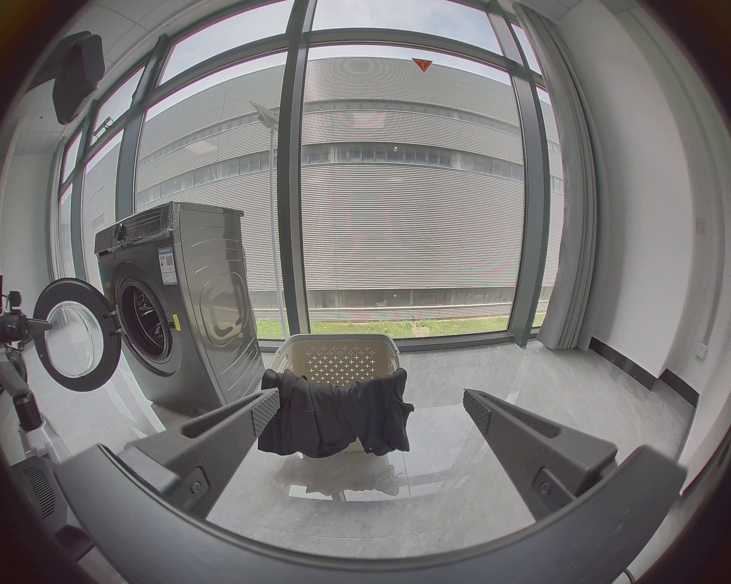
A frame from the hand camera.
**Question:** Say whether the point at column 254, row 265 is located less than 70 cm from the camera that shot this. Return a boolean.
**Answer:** False

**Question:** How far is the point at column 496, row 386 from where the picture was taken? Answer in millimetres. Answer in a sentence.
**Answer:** In camera coordinates, the point at column 496, row 386 has a depth of 820 mm.

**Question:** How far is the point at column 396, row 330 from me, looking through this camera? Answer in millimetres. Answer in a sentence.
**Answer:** From the viewpoint of this photo, the point at column 396, row 330 is 1236 mm away.

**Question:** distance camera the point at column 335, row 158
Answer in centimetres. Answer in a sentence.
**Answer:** Relative to the camera, the point at column 335, row 158 sits at a depth of 93.0 cm.

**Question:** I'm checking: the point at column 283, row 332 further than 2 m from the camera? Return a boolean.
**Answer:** False

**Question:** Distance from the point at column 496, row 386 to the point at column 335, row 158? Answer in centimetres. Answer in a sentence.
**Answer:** A straight line from the point at column 335, row 158 to the point at column 496, row 386 would be 144.9 cm long.

